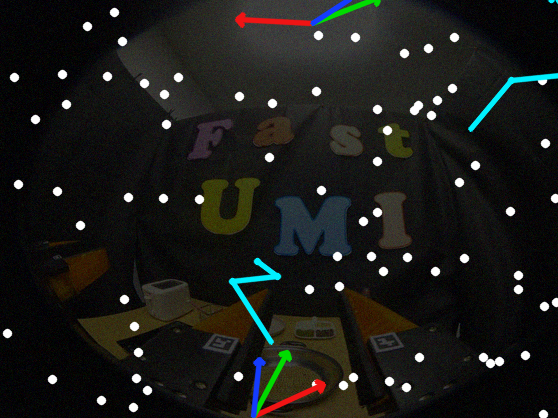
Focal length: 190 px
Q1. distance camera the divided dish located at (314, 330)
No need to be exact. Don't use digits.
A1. fifty-eight centimetres

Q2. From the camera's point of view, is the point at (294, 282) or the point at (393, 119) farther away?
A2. the point at (393, 119)

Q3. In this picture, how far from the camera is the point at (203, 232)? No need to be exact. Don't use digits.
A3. ninety centimetres

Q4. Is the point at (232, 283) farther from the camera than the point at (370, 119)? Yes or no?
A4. no

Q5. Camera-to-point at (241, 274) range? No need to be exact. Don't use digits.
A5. eighty-four centimetres

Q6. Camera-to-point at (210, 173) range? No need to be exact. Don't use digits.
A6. ninety-eight centimetres

